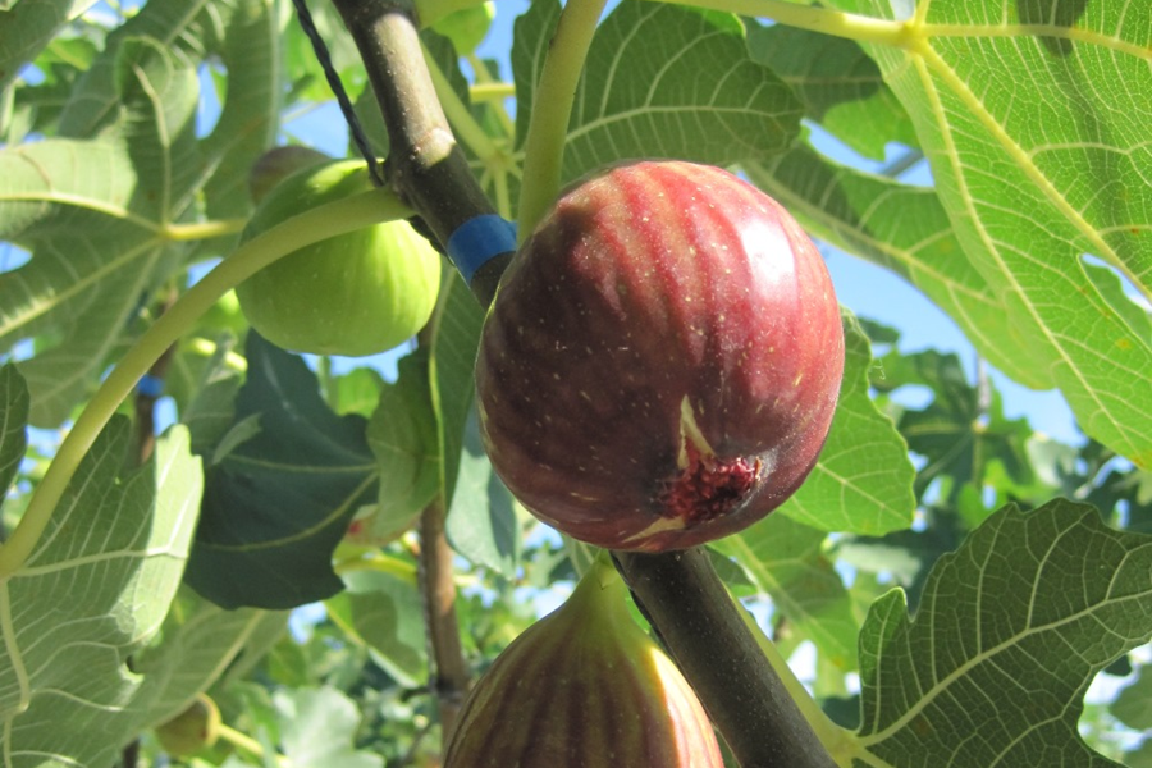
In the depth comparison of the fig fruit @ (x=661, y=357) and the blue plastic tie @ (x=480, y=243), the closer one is the fig fruit.
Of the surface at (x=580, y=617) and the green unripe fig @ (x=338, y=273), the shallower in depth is the surface at (x=580, y=617).
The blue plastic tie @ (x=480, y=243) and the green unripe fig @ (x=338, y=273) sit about 82 millimetres from each other.
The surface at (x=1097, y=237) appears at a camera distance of 328 millimetres.
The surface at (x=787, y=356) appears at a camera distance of 248 millimetres.
